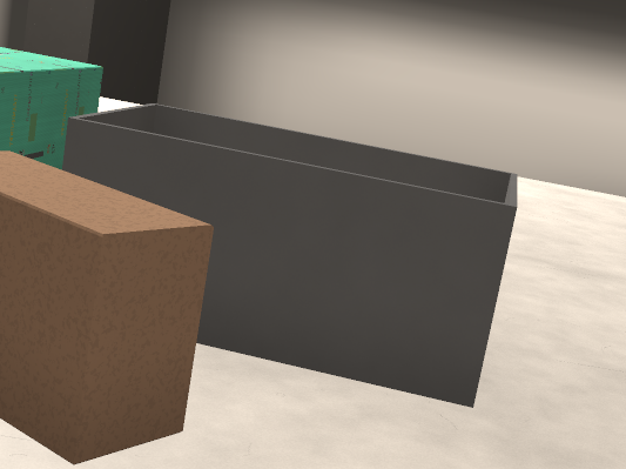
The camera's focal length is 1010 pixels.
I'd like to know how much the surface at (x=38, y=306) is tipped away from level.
90°.

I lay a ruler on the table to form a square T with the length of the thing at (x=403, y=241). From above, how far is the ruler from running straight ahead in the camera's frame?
11°.

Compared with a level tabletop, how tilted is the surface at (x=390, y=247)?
90°.

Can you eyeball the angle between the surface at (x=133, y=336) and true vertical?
0°.

